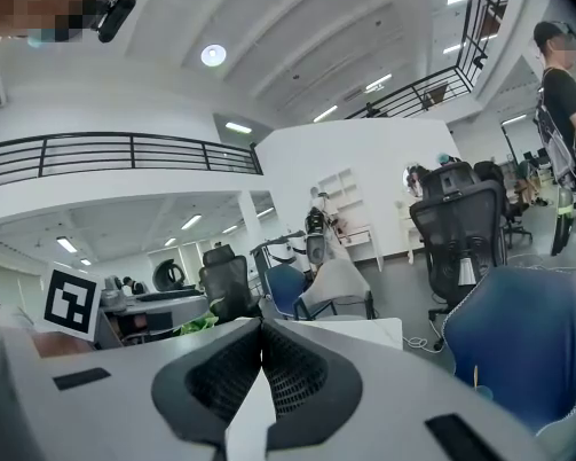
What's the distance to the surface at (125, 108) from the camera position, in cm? 200.5 centimeters
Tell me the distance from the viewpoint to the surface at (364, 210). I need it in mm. 3021 millimeters
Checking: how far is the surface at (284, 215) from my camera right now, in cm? 396.3 centimeters
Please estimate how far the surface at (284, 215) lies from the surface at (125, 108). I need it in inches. 158.1 inches
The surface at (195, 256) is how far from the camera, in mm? 6082 millimeters
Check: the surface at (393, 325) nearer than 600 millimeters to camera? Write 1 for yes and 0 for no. 1
